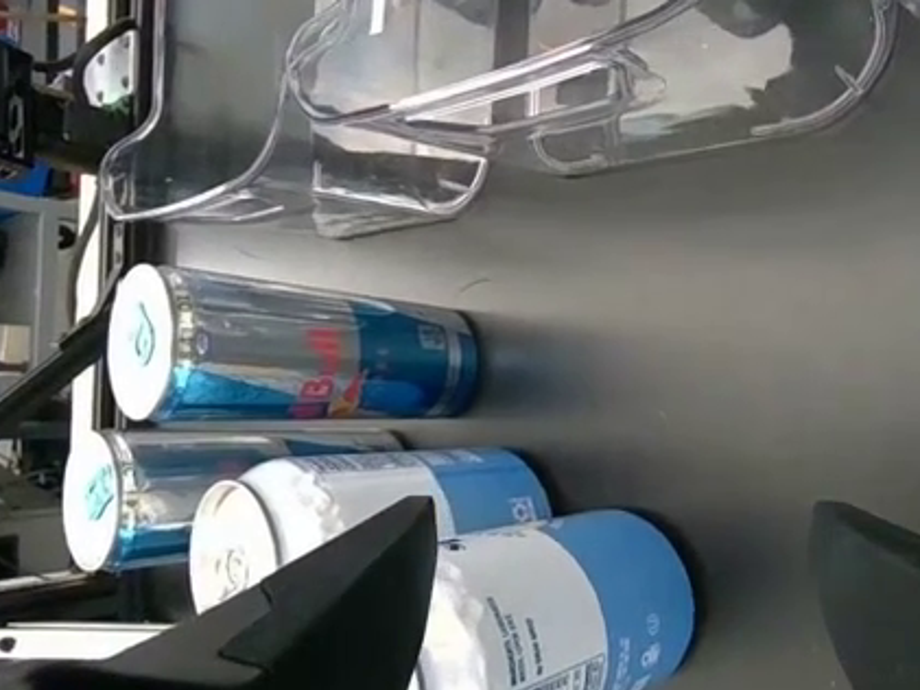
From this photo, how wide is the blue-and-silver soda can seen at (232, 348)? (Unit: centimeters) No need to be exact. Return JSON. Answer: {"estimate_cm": 5}
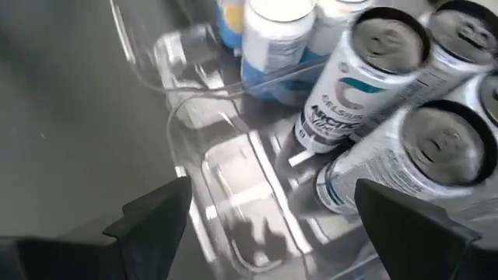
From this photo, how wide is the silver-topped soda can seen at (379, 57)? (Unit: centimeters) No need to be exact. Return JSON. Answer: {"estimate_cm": 5}
